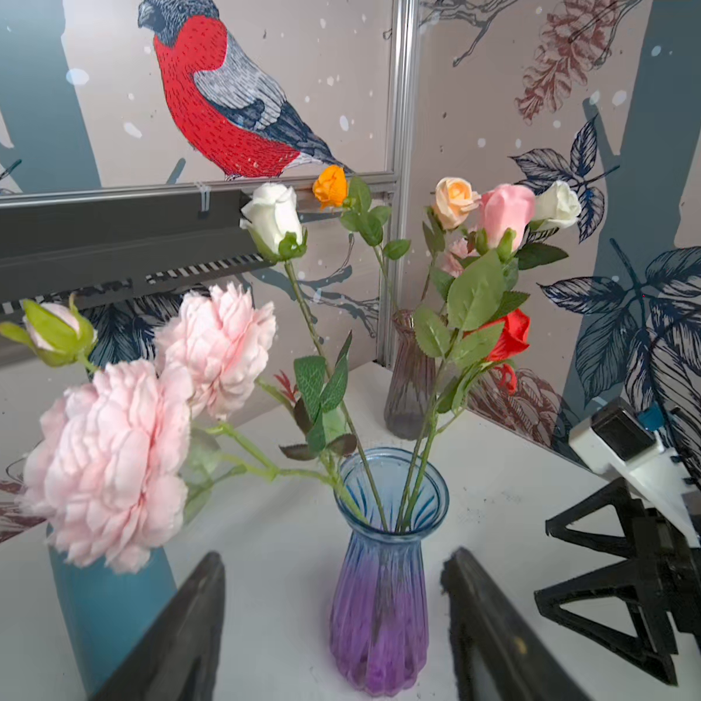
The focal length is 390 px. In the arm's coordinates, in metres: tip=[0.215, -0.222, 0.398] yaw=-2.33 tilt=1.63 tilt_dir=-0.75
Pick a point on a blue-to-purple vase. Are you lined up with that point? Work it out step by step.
Blue-to-purple vase: pixel (377, 619)
Going straight down, the gripper lands: below the image
Offset right in the image ~ 0.041 m
Offset up in the image ~ 0.174 m
Image right, in the arm's axes = (cos(yaw), sin(yaw)) = (cos(-2.33), sin(-2.33)) = (-0.688, -0.725)
Image up, in the arm's axes = (-sin(yaw), cos(yaw)) = (0.725, -0.688)
Move = offset right * image right + offset up * image up = 0.041 * (-0.688, -0.725) + 0.174 * (0.725, -0.688) = (0.098, -0.149) m
Target = tip + move = (0.215, -0.222) + (0.098, -0.149) = (0.313, -0.371) m
Length of the move = sqrt(0.098**2 + (-0.149)**2) = 0.178 m
Lined up (within 0.02 m)? 0.178 >= 0.02, so no
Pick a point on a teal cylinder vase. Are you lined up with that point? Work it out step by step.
Teal cylinder vase: pixel (112, 604)
Going straight down, the gripper lands: below the image
Offset right in the image ~ -0.180 m
Offset up in the image ~ 0.152 m
Image right, in the arm's axes = (cos(yaw), sin(yaw)) = (cos(-2.33), sin(-2.33)) = (-0.688, -0.725)
Image up, in the arm's axes = (-sin(yaw), cos(yaw)) = (0.725, -0.688)
Move = offset right * image right + offset up * image up = -0.180 * (-0.688, -0.725) + 0.152 * (0.725, -0.688) = (0.234, 0.026) m
Target = tip + move = (0.215, -0.222) + (0.234, 0.026) = (0.449, -0.196) m
Length of the move = sqrt(0.234**2 + 0.026**2) = 0.235 m
Lined up (within 0.02 m)? 0.235 >= 0.02, so no
